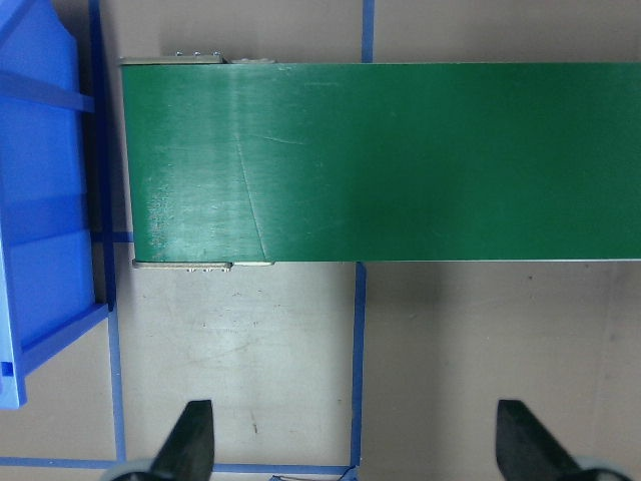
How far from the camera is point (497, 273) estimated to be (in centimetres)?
44.0

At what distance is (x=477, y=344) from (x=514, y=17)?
29.9 cm

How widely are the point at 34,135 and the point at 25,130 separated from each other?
0.011m

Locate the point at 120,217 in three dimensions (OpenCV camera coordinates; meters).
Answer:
(-0.189, -0.023, 0.434)

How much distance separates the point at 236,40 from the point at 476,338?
1.160 feet

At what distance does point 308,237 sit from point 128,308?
0.678 feet

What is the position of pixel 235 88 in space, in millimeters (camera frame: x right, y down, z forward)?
(-65, -115, 348)

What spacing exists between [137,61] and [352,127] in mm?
166

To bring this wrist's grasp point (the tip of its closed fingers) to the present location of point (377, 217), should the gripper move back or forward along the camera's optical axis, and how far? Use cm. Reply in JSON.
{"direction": "forward", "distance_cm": 20.1}

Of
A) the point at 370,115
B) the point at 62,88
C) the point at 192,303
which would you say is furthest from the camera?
the point at 192,303

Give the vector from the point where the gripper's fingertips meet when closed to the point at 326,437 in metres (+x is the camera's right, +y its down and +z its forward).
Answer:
(-0.010, 0.139, 0.309)

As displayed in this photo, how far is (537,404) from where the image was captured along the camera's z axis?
46.1 cm

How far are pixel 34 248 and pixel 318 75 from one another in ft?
0.813

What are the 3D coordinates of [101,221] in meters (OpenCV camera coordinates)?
(-0.207, -0.019, 0.435)

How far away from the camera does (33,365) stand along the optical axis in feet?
1.098

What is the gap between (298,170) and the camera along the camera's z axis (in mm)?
357

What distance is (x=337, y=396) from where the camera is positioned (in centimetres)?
46.2

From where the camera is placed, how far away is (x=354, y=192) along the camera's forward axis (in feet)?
1.178

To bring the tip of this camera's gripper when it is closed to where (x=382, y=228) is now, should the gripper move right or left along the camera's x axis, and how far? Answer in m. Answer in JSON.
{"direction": "right", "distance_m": 0.034}

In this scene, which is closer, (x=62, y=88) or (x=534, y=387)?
(x=62, y=88)

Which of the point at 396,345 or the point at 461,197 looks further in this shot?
the point at 396,345

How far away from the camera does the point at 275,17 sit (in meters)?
0.404

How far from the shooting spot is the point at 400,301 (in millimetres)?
445

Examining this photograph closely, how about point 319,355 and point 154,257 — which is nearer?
point 154,257

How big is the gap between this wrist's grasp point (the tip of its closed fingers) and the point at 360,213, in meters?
0.217

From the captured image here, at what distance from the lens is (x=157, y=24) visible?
15.99 inches

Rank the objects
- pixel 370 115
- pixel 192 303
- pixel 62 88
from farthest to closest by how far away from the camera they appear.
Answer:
pixel 192 303 → pixel 62 88 → pixel 370 115
